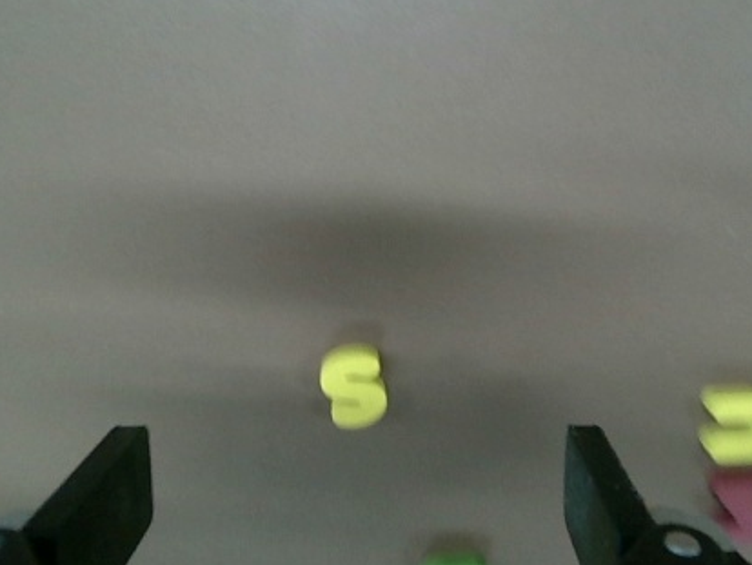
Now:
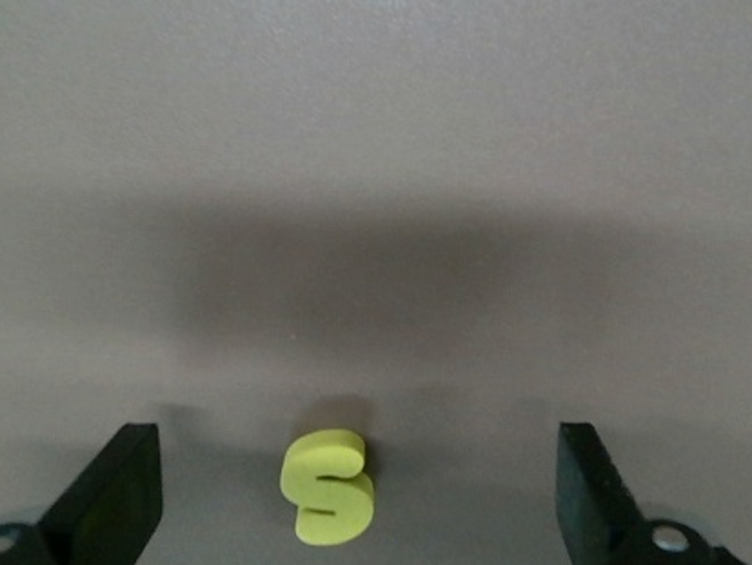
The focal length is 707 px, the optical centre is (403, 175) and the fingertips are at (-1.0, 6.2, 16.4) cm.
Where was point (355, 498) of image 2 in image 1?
[374, 394]
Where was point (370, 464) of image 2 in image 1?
[383, 368]
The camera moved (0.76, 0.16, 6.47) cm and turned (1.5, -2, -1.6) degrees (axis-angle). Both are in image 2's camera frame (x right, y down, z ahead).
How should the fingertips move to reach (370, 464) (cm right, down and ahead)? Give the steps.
Same point in image 1: (383, 368)
Lens distortion: small
Corrected for the turn = (383, 368) rotated by (-1.5, 2, 1.6) degrees = (402, 388)
Shift in y = 388 - 464 = -76 px
Pixels from centre = 388 - 175 = 213 px
Depth = (focal length * move down - pixels from centre * move ahead) / shift = (707 * 0.16 - 213 * 6.47) / (-76) = (113.12 - 1378.11) / (-76) = -1264.99 / (-76) = 16.6 cm
Right of the camera = (x - centre x) * depth / focal length = (370 - 403) * 16.6 / 707 = -0.8 cm
Down from the camera = (y - centre y) * depth / focal length = (464 - 175) * 16.6 / 707 = 6.8 cm
Offset = (right, down, depth) - fingertips = (-0.8, 6.8, 16.6) - (-1.0, 6.2, 16.4) = (0.2, 0.6, 0.2) cm
Would closing now pinch that exact spot? yes
